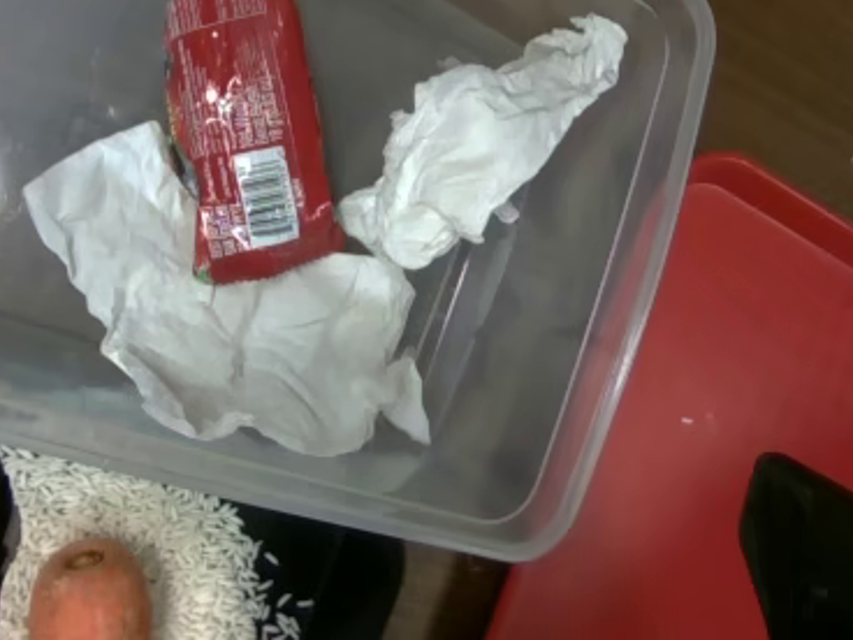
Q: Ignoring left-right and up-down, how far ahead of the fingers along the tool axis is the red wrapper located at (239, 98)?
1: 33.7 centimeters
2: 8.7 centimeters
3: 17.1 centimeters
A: 3
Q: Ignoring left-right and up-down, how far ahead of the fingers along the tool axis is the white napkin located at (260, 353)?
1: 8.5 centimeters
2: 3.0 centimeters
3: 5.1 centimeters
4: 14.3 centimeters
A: 4
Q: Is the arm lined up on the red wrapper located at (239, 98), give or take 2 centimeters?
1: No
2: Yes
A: 1
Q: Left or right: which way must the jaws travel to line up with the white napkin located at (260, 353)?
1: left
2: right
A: 1
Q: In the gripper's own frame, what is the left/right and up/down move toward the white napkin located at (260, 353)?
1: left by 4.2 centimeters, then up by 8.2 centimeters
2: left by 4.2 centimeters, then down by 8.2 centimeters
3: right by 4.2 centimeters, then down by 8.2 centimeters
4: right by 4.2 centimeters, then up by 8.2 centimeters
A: 2
